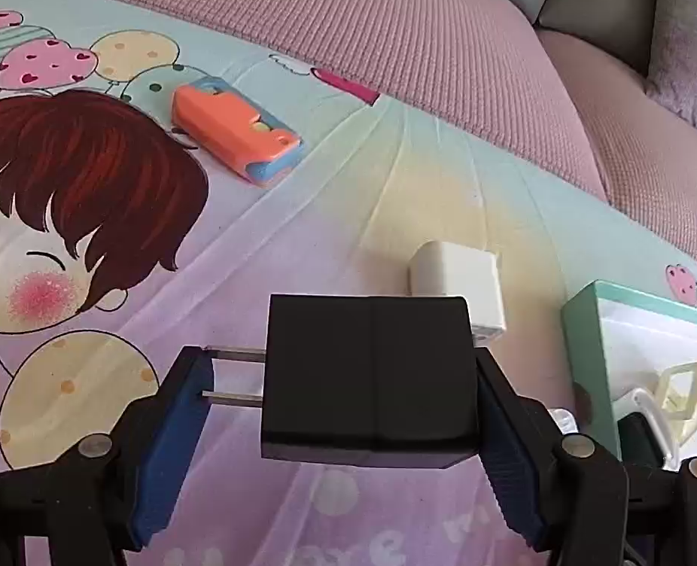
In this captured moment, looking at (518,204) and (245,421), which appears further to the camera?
(518,204)

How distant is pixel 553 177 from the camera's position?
346 mm

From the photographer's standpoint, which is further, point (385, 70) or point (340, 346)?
point (385, 70)

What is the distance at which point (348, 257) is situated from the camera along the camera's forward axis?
0.728 feet

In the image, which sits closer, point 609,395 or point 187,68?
point 609,395

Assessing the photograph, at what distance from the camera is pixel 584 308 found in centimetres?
23.4

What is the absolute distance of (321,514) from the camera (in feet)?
0.52

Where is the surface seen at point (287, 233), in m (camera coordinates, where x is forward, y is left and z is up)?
(0.216, 0.029, 0.023)

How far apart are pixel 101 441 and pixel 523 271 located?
24.2 centimetres

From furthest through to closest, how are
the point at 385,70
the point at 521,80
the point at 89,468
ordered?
the point at 521,80 > the point at 385,70 > the point at 89,468

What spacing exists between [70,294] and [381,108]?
0.23 meters

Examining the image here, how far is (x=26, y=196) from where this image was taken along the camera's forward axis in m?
0.17

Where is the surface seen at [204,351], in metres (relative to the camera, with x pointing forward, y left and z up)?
(0.116, 0.037, -0.018)

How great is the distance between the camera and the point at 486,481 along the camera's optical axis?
0.19 meters

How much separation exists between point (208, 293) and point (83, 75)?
0.16 m

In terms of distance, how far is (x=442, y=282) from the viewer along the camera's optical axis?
8.14 inches

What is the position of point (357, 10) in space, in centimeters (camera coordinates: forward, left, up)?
(38.0, -1.0, 25.4)

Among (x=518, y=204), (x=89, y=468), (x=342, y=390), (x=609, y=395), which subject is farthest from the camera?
(x=518, y=204)

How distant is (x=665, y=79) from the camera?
62.0 cm

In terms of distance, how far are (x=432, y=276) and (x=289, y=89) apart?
0.15 m

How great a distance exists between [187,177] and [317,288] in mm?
83

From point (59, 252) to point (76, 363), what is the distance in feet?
0.16

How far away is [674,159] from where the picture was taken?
50.0 cm
